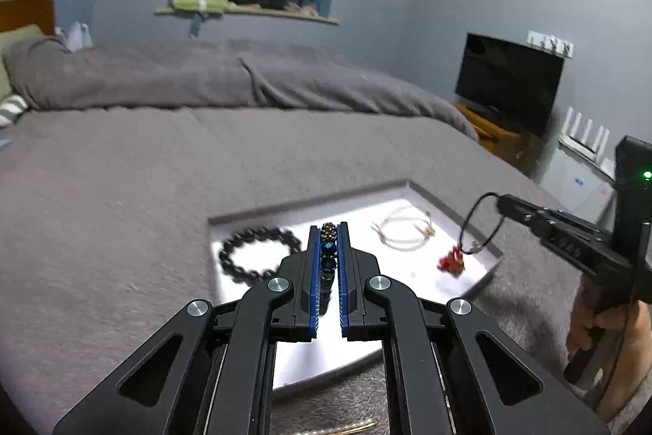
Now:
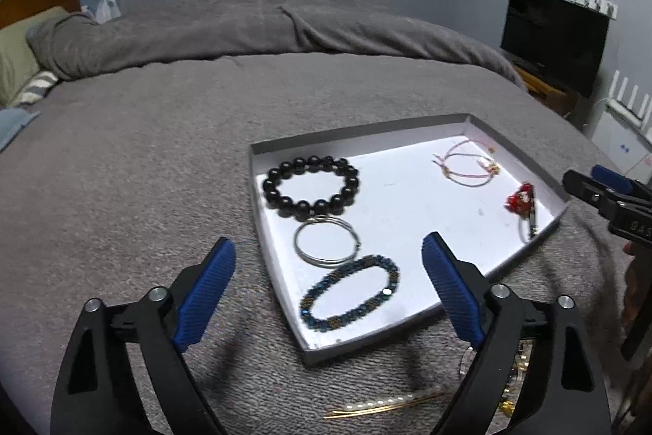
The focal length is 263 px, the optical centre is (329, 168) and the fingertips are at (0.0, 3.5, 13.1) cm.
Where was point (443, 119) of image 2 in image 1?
[383, 186]
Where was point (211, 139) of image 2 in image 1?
[172, 203]
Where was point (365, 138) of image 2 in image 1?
[310, 208]
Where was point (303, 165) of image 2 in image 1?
[253, 235]
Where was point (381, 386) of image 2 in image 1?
[322, 419]
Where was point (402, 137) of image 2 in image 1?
[343, 206]
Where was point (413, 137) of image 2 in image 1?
[353, 205]
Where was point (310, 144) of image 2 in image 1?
[260, 216]
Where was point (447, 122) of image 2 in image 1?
[387, 188]
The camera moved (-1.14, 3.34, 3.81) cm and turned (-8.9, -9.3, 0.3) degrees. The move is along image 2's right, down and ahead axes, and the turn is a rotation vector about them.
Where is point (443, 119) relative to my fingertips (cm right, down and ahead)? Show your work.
Same point in image 1: (383, 186)
Lens distortion: too large to triangulate
Estimated depth ≈ 31.1 cm
Right of the camera ≈ 14.6 cm
Down from the camera ≈ -6.3 cm
Offset = (right, down, depth) - fingertips = (14.6, -6.3, 31.1) - (0.0, 3.5, 13.1) = (14.6, -9.8, 18.0) cm
Between the fingers? no
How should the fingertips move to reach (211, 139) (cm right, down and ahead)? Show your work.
Same point in image 1: (172, 203)
Lens distortion: too large to triangulate
Estimated depth ≈ 30.6 cm
Right of the camera ≈ -14.9 cm
Down from the camera ≈ -3.7 cm
Offset = (right, down, depth) - fingertips = (-14.9, -3.7, 30.6) - (0.0, 3.5, 13.1) = (-14.9, -7.2, 17.5) cm
Between the fingers? no
